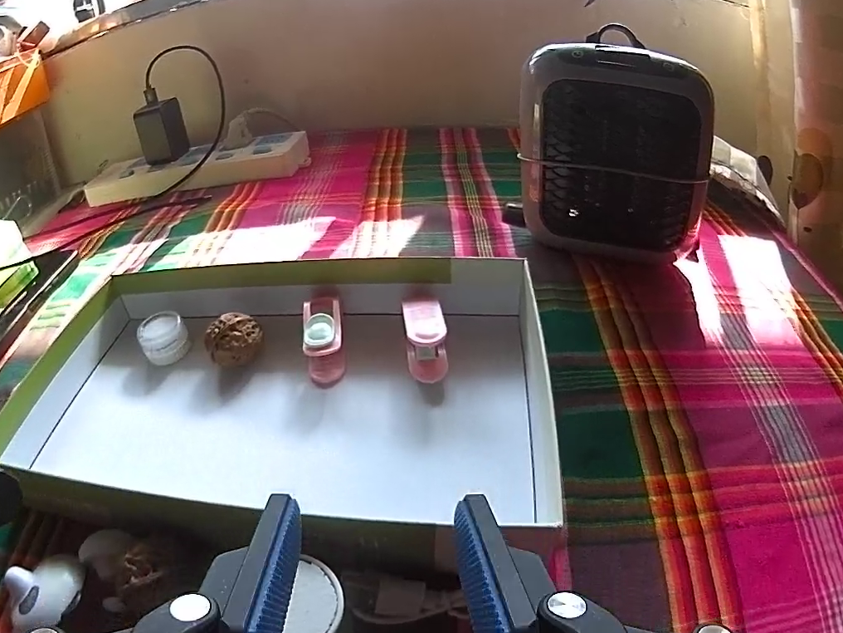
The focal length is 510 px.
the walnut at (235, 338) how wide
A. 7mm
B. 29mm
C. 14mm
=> B
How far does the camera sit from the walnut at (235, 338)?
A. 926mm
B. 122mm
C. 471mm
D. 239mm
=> D
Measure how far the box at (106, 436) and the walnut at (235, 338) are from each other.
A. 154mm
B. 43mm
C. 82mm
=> C
